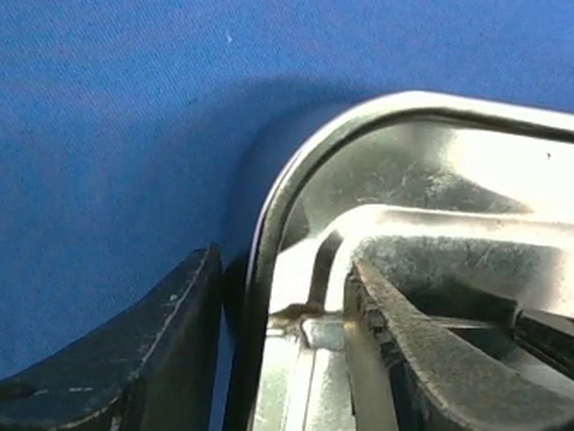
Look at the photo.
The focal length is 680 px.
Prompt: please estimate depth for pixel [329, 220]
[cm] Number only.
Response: 16.4

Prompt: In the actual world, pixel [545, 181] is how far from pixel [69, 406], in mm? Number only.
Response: 149

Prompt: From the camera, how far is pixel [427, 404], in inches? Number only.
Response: 2.8

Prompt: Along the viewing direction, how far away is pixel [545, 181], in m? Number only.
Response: 0.182

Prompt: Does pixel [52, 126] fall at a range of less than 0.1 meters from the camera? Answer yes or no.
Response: No.

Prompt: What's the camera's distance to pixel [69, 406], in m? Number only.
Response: 0.067

